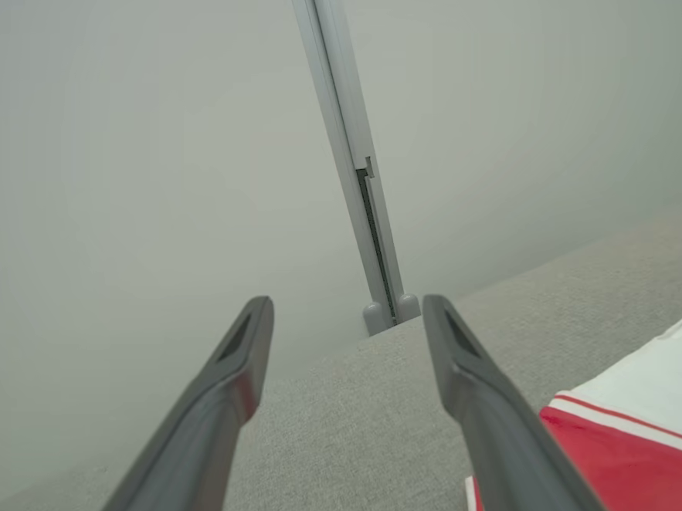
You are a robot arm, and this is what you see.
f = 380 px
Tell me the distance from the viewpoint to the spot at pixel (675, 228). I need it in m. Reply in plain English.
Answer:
0.436 meters.
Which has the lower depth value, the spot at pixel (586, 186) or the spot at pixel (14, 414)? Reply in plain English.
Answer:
Closer: the spot at pixel (14, 414)
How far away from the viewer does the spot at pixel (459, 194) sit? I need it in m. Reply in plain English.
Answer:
I'd say 0.673 meters.
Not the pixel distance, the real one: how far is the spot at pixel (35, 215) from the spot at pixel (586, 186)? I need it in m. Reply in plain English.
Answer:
I'd say 0.929 meters.
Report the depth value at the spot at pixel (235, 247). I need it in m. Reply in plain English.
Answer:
About 0.608 meters.
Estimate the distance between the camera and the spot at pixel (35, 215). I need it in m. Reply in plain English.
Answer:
Somewhere near 0.516 meters.
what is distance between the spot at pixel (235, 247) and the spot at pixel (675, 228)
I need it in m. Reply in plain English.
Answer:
~0.603 meters
